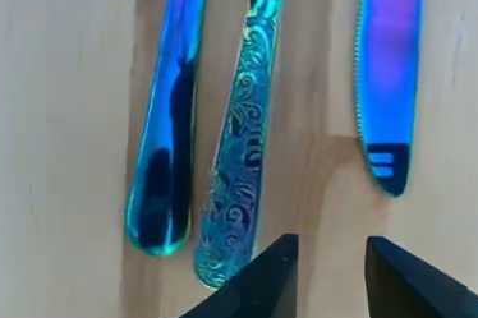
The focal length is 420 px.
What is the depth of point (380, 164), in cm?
13.6
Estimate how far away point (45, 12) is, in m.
0.120
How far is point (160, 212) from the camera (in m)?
0.129
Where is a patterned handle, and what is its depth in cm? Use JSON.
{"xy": [240, 152], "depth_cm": 12.6}
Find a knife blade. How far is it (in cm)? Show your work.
Pixel: (390, 77)
Edges: (356, 69), (417, 73)
Size in the image = √((417 − 356)² + (73 − 69)²) = 61 px
Actual size ≈ 2.0 cm
Distance = focal length × actual size ÷ size in the image = 420 × 2.0 ÷ 61 = 13.8 cm
